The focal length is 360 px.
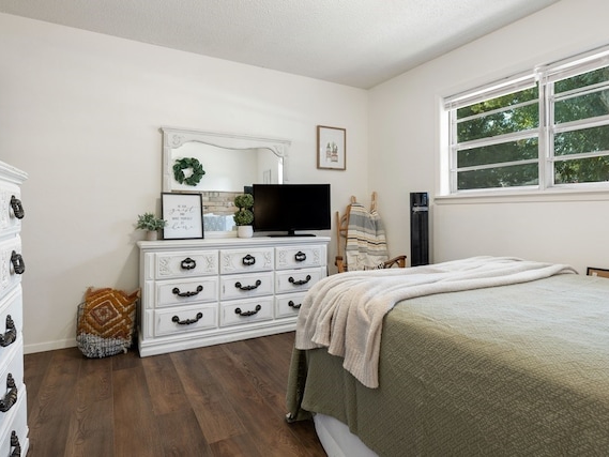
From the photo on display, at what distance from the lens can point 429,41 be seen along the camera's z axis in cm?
303

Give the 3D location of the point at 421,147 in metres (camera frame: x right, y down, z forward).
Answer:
(1.13, -0.79, 3.50)

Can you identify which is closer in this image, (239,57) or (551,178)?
(551,178)

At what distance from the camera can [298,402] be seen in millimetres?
1742

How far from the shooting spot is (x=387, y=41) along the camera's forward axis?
9.95ft

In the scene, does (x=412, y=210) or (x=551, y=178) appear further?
(x=412, y=210)

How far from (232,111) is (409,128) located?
1747 millimetres

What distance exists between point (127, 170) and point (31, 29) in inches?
46.8

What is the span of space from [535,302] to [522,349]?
1.86ft

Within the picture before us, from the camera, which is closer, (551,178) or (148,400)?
(148,400)

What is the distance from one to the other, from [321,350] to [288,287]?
1730mm

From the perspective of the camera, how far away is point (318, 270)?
3.38 meters

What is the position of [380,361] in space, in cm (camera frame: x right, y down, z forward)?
(25, 44, 119)

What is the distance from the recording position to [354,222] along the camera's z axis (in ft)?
12.7

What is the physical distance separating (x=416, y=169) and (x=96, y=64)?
9.61 feet

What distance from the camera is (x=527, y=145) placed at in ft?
9.15

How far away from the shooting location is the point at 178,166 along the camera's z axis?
3.17 meters

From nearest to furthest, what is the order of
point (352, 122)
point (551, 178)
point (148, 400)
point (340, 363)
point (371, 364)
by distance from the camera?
point (371, 364), point (340, 363), point (148, 400), point (551, 178), point (352, 122)

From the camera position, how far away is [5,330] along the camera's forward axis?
1191mm

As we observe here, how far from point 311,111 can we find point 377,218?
1.34 m

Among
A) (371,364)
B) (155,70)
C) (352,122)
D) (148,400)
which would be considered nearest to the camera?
(371,364)

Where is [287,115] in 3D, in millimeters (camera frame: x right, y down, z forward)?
(-176, -1166, 3727)

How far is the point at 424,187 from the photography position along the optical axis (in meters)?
3.48
